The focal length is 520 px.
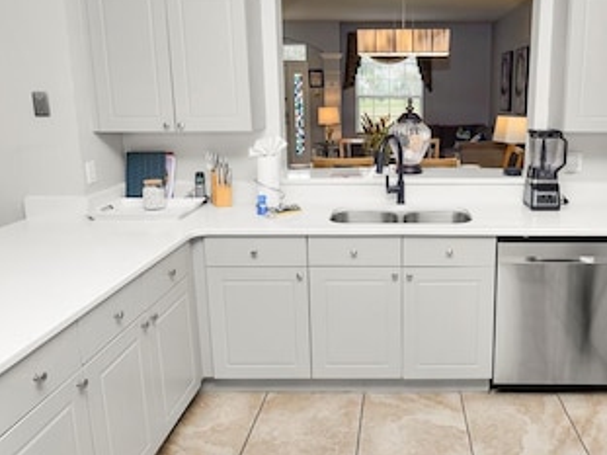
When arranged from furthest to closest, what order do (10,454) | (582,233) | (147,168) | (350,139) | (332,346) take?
(350,139), (147,168), (332,346), (582,233), (10,454)

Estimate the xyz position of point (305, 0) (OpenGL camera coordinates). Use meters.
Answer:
(0.07, 3.27, -7.32)

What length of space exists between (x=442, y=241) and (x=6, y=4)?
234cm

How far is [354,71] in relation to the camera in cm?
910

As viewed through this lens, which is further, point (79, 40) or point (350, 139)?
point (350, 139)

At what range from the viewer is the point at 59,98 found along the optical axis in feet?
9.06

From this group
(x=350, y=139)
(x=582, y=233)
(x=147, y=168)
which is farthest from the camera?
(x=350, y=139)

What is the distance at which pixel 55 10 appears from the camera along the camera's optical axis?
265 centimetres

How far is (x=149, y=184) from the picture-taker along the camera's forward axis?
285cm

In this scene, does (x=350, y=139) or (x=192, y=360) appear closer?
(x=192, y=360)

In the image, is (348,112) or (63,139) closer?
(63,139)

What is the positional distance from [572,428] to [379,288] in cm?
110

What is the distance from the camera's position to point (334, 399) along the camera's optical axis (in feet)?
8.85

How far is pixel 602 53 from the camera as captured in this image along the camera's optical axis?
91.1 inches

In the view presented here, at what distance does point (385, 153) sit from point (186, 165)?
1.17 metres

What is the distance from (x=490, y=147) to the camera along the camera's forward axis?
6187 mm

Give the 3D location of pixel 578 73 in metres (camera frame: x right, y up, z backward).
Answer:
(1.41, 0.79, -2.37)

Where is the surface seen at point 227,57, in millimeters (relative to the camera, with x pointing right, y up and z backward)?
(-362, 870, -2681)

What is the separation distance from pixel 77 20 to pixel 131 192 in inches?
37.1

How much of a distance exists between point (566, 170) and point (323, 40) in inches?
300

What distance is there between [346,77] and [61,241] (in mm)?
7674

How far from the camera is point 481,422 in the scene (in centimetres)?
239

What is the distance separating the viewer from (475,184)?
289 centimetres
